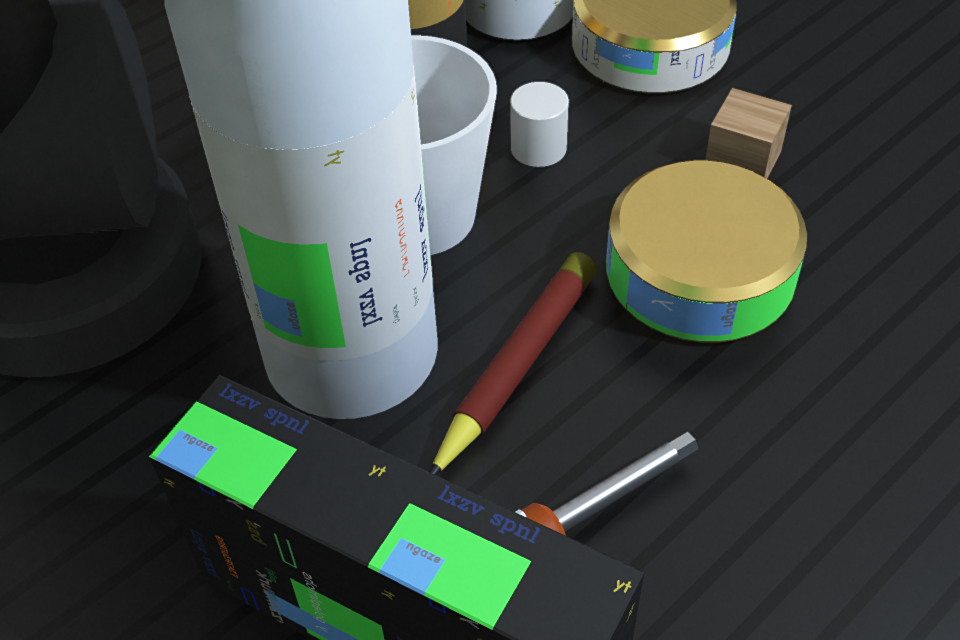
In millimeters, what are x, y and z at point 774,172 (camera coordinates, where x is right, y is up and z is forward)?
(145, 72, 576)

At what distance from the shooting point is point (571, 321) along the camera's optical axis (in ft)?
1.702

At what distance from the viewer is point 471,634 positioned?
34.5 cm

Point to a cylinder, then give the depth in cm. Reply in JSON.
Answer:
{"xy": [539, 124], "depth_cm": 56.1}

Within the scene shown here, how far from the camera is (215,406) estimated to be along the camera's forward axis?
0.387 m

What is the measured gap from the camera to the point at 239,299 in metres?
0.532

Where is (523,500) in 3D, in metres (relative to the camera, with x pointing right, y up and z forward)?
(0.017, -0.071, 0.461)

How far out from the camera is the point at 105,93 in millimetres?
439

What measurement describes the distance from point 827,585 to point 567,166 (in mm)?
244

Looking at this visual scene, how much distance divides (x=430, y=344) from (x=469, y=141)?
0.087m

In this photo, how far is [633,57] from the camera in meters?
0.595

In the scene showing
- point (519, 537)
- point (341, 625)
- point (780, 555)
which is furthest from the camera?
point (780, 555)

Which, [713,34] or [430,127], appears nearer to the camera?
[430,127]

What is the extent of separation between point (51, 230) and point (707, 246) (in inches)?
10.57

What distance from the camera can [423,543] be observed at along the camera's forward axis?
35.2 centimetres

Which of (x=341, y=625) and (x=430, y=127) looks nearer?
(x=341, y=625)

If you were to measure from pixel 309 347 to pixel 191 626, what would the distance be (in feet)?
0.367

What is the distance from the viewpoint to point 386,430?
1.589 ft

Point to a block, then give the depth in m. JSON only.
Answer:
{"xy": [748, 132], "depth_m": 0.551}
